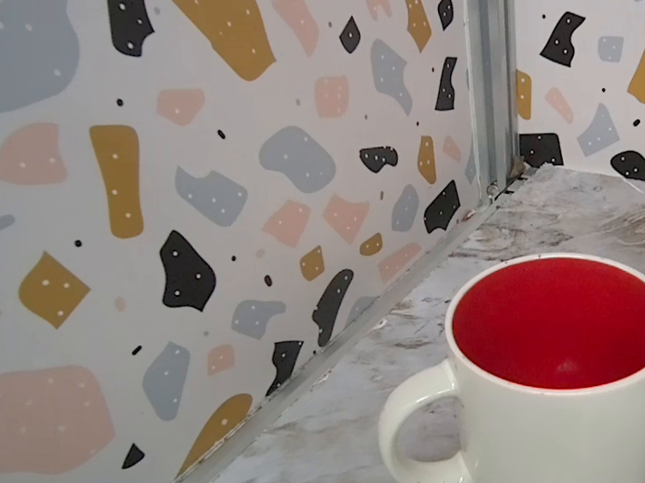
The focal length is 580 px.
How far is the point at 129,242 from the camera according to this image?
323mm

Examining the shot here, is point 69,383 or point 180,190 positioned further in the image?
point 180,190

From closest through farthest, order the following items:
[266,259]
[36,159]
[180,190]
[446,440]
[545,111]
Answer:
[446,440] → [36,159] → [180,190] → [266,259] → [545,111]

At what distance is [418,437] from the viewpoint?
0.267 metres

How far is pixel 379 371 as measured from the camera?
315 millimetres

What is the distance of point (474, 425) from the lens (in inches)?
7.63

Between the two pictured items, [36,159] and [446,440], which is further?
[36,159]

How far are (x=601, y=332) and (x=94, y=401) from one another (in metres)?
0.244

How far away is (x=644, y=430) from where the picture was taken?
0.170 meters

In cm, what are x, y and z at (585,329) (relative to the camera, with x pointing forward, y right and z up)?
(22.5, 11.1, -3.5)

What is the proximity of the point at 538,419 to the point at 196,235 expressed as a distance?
0.227 meters

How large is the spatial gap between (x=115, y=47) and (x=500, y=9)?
30.8cm

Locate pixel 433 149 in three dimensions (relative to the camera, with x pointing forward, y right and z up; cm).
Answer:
(48.5, 9.4, 7.1)

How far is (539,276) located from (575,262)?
0.016 metres

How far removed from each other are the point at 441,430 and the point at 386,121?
9.49 inches

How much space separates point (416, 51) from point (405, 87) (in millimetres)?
27

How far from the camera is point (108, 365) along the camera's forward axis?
0.321 m

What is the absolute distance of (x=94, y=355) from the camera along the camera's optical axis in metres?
0.315

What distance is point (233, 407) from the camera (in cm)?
37.7

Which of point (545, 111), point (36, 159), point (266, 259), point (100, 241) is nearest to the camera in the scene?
point (36, 159)

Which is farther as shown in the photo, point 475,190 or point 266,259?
point 475,190

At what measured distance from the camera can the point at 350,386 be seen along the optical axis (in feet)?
1.024

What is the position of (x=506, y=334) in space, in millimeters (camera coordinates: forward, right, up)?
(230, 77, -36)
